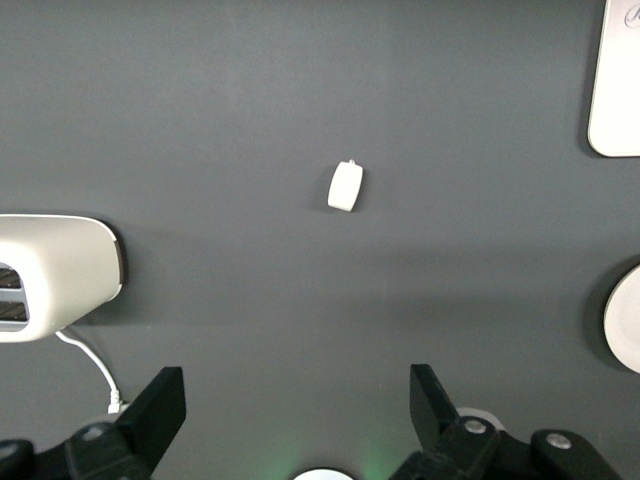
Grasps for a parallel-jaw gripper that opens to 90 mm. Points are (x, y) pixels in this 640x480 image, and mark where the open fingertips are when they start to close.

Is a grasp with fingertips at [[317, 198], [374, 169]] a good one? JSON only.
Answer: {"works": true}

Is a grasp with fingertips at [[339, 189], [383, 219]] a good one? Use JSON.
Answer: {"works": false, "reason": "finger_hits_object"}

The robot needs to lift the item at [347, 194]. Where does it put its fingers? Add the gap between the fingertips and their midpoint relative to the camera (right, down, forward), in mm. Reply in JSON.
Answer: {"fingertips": [[326, 177], [365, 190]], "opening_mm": 58, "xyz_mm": [32, -85, 545]}

